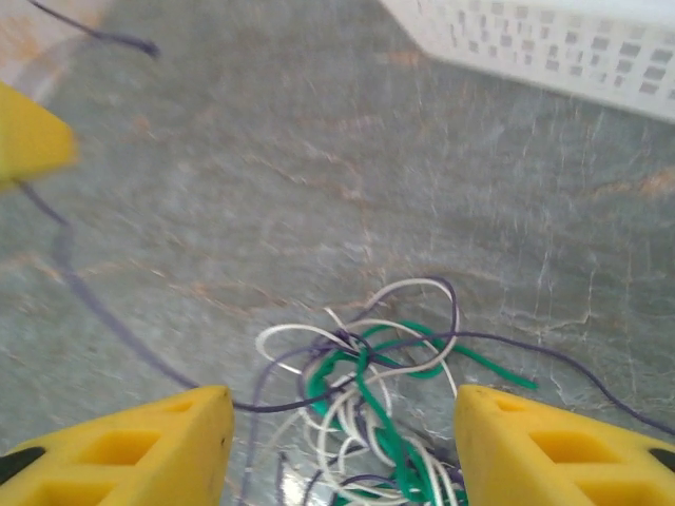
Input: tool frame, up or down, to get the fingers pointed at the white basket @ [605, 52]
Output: up
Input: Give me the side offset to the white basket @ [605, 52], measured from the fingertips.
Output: right 10.3 cm
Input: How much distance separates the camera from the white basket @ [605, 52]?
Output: 16.0 cm
